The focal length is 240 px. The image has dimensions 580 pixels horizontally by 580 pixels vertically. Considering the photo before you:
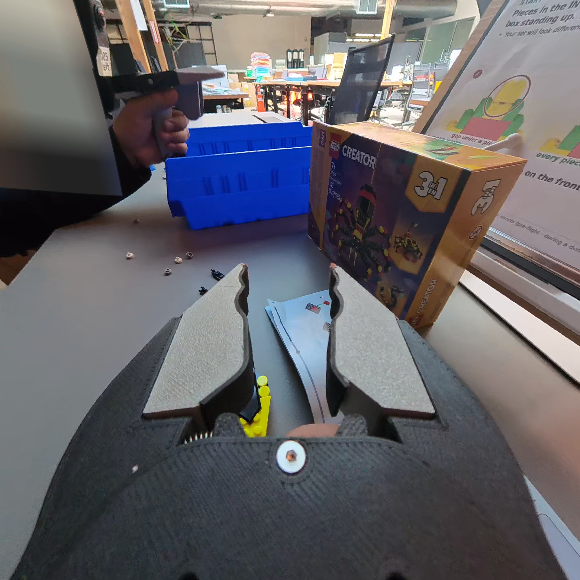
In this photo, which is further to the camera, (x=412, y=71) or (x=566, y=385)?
(x=412, y=71)

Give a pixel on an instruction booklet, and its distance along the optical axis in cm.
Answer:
(301,329), 20.7 cm

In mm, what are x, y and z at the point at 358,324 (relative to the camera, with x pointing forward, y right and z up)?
(90, 25, -13)

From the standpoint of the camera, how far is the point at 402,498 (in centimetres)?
4.4

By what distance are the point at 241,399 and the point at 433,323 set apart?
219 mm

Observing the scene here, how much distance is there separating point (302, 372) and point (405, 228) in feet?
0.420

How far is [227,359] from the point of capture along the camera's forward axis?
3.00 inches

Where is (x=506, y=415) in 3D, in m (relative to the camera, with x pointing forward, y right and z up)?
(0.169, 0.151, -0.087)

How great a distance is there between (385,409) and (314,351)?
12.2cm

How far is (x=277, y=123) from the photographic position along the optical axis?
1.580ft

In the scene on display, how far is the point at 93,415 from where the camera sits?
6.0 cm

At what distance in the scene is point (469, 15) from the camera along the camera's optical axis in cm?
468.0

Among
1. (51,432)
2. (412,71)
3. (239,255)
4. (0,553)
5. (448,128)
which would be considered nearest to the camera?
(0,553)

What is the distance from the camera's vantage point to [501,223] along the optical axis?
0.191 m

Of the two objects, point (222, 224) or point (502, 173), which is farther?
point (222, 224)

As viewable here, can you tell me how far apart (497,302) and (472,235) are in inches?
5.07

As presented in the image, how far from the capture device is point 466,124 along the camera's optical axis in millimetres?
223

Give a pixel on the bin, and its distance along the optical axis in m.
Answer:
[238, 188], 0.343 m

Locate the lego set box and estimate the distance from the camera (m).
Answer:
[392,219], 0.188 m

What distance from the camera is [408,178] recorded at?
0.165m
